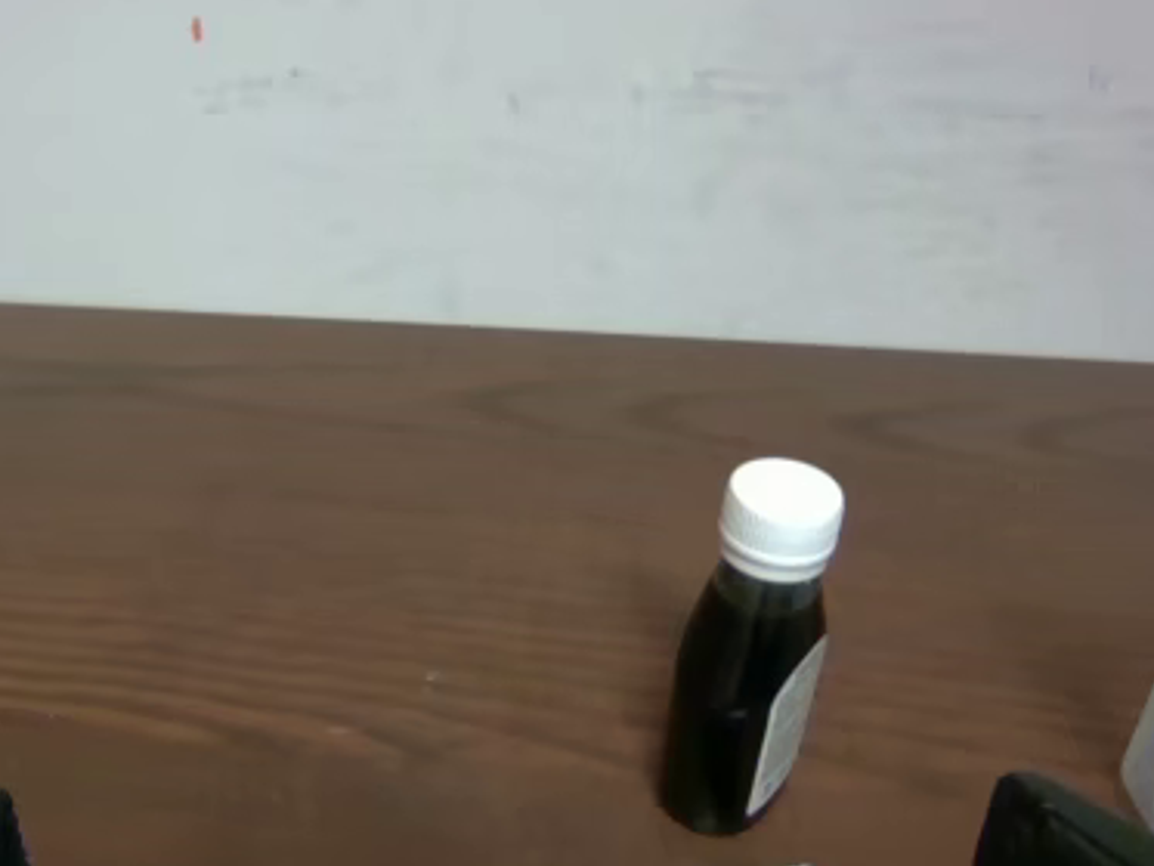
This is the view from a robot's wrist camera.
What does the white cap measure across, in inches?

1.1 in

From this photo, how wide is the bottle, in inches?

1.5 in

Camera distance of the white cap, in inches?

10.1 in

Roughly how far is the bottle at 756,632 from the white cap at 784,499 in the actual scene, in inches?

1.5 in

